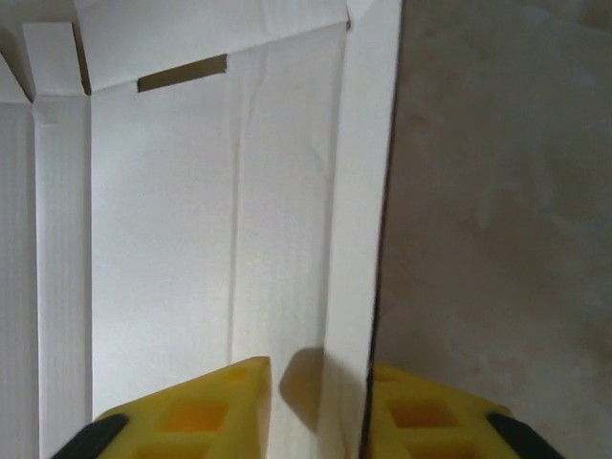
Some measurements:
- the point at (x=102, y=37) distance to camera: 15 centimetres
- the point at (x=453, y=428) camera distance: 6 centimetres
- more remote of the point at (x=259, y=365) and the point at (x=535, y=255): the point at (x=535, y=255)
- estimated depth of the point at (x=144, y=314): 17 centimetres
